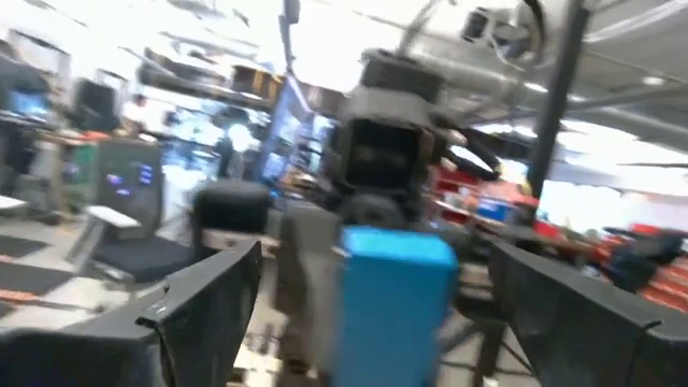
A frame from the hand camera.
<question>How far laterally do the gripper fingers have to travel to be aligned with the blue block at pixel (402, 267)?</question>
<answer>0.5cm right</answer>
